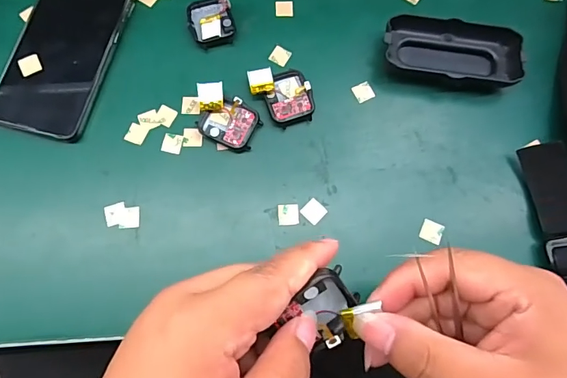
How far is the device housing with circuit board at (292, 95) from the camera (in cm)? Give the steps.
Endpoints: (282, 72), (297, 122)
Real size ≈ 4.3 cm
Apparent size = √((297 − 282)² + (122 − 72)²) = 52 px
Focal length ≈ 420 px
Depth = focal length × real size / apparent size = 420 × 4.3 / 52 = 34.7 cm
